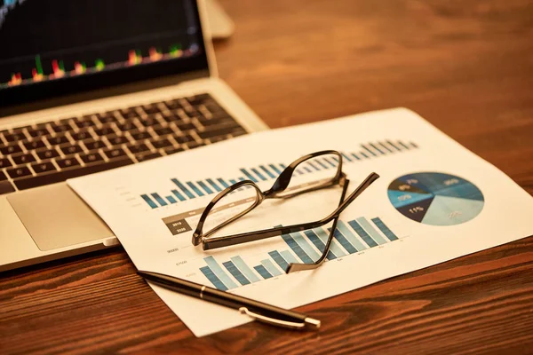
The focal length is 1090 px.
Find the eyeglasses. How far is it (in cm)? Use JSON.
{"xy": [280, 193], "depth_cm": 82.4}
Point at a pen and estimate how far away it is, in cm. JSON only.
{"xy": [234, 303], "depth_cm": 72.2}
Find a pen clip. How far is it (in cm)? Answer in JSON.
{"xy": [272, 319], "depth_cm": 71.5}
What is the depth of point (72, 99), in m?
0.961
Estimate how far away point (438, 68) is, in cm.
109.3
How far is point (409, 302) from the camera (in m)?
0.738
